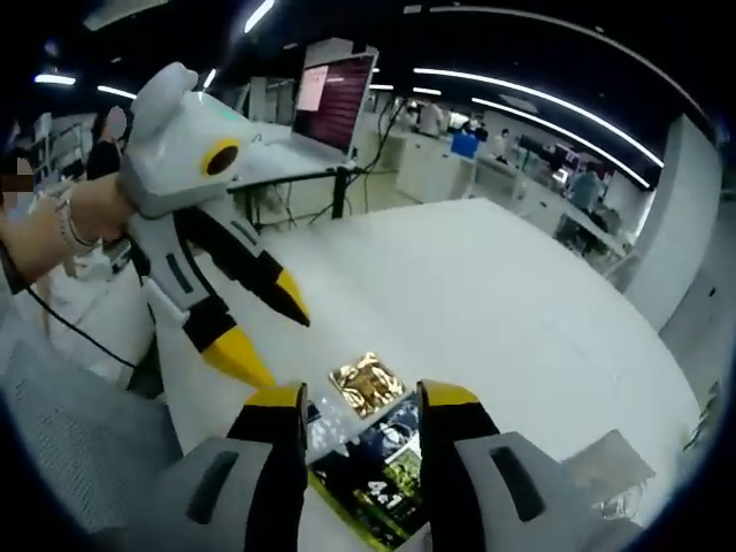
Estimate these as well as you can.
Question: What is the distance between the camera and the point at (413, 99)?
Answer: 406.7 centimetres

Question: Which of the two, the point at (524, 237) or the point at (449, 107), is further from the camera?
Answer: The point at (449, 107)

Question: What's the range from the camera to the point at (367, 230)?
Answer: 52.8 centimetres

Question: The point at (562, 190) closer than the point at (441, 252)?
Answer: No

